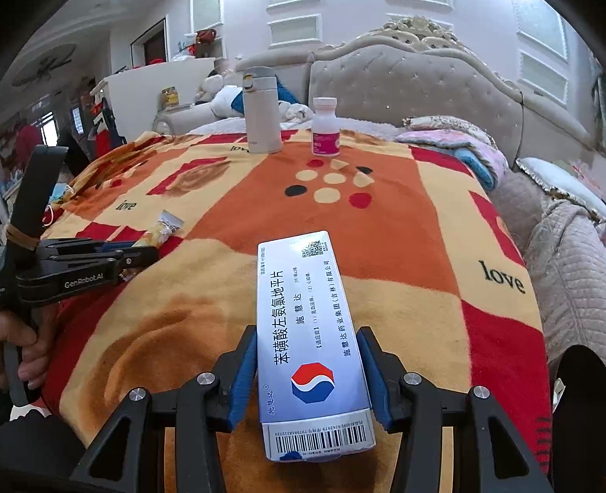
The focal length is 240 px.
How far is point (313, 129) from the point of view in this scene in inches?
14.97

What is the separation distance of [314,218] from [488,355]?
0.634 ft

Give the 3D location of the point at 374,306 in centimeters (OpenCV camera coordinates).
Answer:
(4.6, 3.8, 14.7)

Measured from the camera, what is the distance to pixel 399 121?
1274 millimetres

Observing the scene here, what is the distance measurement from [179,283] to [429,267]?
20.1cm

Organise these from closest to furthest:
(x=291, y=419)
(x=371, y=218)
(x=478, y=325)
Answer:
(x=291, y=419) → (x=478, y=325) → (x=371, y=218)

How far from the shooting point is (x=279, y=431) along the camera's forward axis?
71 millimetres

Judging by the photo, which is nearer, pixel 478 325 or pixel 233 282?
pixel 478 325

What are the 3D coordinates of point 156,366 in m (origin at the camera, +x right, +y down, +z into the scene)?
(-0.093, 0.073, 0.117)

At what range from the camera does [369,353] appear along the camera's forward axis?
8.8 centimetres

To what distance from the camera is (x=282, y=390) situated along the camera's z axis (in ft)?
0.276

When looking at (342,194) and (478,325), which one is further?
(342,194)

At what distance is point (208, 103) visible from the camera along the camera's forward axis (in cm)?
167.5

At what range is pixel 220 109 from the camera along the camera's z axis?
1.642 metres

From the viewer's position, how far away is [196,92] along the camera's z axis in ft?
5.398

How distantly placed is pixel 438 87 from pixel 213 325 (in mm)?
1602

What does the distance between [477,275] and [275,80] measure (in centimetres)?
42.4

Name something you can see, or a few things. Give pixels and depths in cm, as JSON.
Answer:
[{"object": "medicine box", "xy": [308, 338], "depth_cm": 10.2}]
